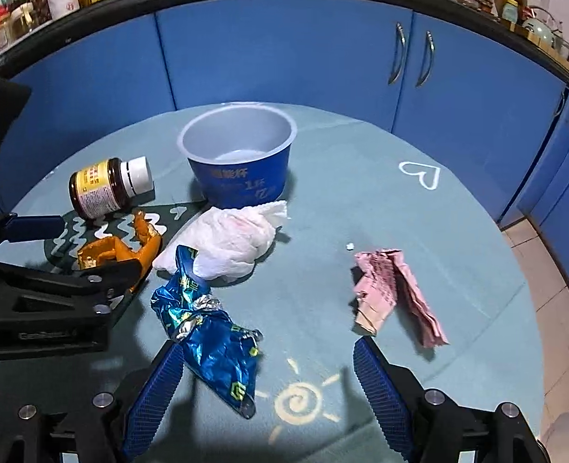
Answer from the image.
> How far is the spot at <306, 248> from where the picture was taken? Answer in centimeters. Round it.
19
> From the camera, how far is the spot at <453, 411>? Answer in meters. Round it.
0.06
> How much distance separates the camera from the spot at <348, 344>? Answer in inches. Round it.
6
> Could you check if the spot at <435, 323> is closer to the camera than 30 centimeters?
yes
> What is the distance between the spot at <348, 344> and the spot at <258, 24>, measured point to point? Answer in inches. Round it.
15
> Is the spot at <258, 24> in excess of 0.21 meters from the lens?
yes
